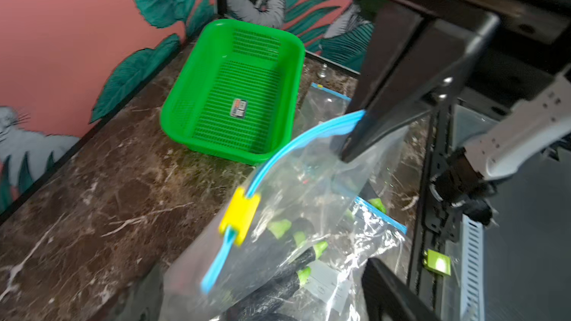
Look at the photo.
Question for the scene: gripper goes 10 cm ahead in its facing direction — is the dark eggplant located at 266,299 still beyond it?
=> Yes
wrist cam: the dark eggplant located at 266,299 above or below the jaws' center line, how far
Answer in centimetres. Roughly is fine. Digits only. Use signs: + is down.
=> 35
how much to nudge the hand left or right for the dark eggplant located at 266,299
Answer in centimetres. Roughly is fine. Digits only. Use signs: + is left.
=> -1
